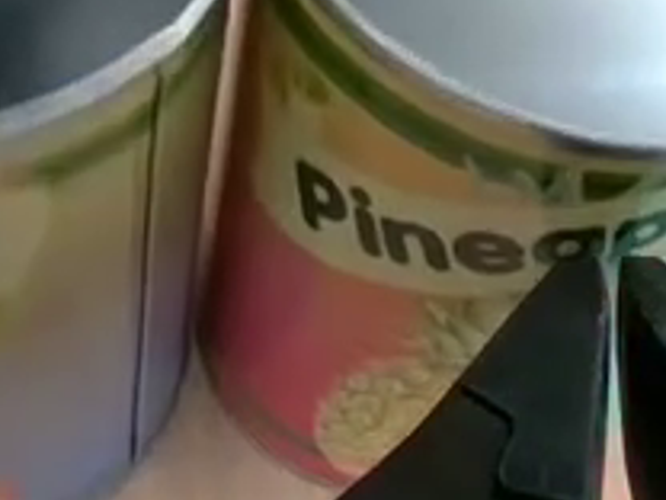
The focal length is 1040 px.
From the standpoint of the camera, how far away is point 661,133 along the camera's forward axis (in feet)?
0.314

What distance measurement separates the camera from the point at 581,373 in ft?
0.252

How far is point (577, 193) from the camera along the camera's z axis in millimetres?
99

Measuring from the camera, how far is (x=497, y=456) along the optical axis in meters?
0.067

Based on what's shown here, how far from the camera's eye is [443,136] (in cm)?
9.8

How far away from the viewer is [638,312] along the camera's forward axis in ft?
0.290

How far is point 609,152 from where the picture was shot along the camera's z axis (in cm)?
9.8

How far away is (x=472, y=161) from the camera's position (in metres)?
0.099

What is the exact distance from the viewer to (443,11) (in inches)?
3.89
